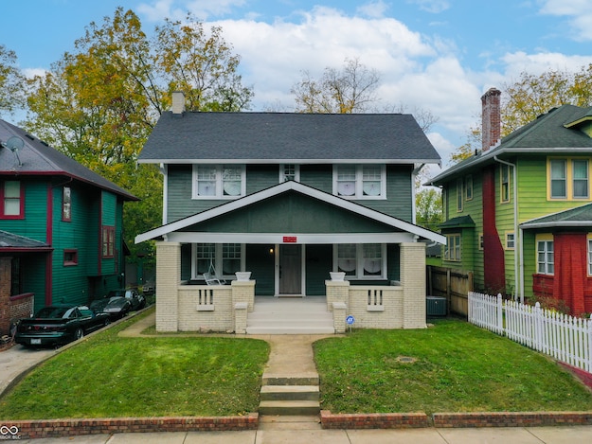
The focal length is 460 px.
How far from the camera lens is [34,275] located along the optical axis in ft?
60.5

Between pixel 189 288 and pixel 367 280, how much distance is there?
22.5 feet

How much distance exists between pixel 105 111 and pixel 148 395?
95.6 ft

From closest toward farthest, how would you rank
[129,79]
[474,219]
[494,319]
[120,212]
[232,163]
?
[494,319] → [232,163] → [474,219] → [120,212] → [129,79]

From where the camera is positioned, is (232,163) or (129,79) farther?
(129,79)

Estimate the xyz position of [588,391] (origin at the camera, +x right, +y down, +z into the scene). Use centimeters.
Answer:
(586, 339, 916)

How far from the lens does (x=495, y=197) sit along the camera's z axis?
20043 millimetres

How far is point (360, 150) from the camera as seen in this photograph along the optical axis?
18305mm

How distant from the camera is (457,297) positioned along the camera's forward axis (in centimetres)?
1718

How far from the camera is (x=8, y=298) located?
15470mm

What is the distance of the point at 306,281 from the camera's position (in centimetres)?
1789

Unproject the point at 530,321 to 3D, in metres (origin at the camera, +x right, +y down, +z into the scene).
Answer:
(6.03, 2.55, 11.75)

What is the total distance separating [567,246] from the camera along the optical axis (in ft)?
51.8

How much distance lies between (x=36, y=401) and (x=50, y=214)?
467 inches

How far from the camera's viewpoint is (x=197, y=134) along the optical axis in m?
19.7

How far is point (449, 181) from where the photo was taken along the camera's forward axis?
85.8 ft

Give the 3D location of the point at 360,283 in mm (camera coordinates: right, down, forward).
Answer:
(2493, 2383, 17680)

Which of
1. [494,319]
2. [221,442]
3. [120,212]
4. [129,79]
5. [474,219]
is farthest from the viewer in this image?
[129,79]

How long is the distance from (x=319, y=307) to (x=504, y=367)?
21.5 feet

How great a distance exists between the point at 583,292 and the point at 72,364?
15.8 meters

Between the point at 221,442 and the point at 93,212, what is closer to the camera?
the point at 221,442

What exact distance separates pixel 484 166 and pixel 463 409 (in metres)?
14.6

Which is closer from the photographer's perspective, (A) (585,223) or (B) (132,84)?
(A) (585,223)
